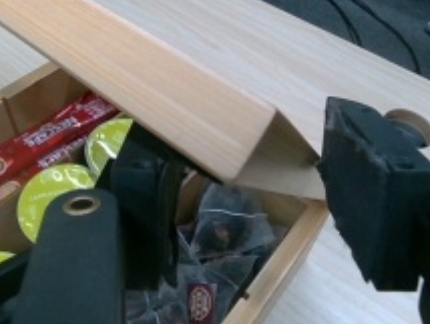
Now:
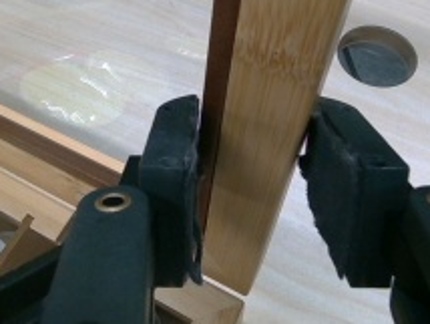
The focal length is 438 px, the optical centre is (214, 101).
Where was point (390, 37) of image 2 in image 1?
[419, 121]
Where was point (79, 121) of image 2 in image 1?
hidden
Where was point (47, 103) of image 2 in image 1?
hidden
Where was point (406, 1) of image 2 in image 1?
out of view
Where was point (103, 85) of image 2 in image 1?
hidden
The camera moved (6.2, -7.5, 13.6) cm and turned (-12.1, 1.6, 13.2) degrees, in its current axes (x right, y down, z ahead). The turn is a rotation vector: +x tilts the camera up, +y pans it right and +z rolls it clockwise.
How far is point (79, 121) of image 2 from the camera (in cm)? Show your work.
Match in image 1: hidden, so can't triangulate
Depth ≈ 26.2 cm
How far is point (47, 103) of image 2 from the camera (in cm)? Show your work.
Match in image 1: hidden, so can't triangulate
Depth ≈ 26.9 cm
